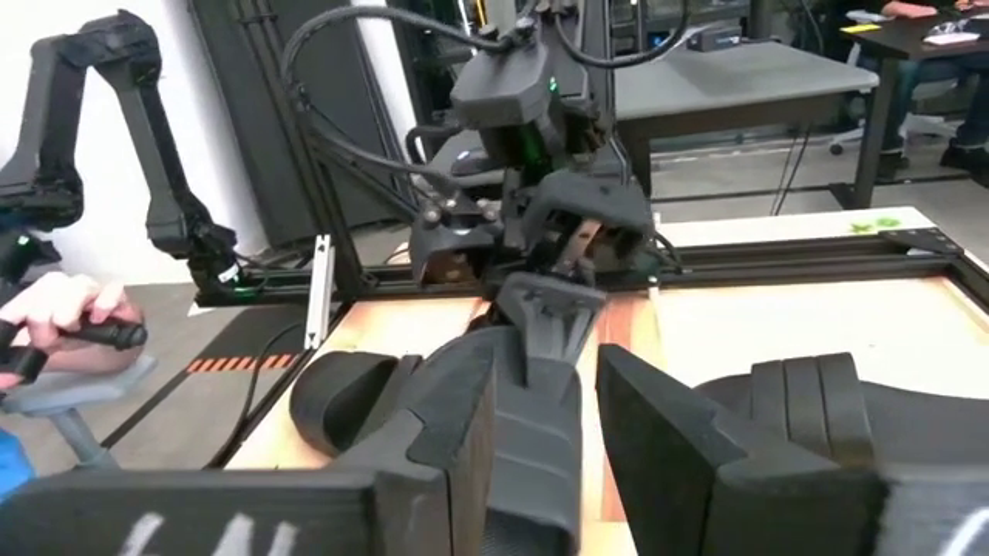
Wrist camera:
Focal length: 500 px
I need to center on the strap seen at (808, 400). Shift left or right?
right
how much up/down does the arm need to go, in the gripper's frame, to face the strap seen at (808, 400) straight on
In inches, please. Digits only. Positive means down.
6.1
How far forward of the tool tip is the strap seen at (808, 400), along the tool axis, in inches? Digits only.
8.4
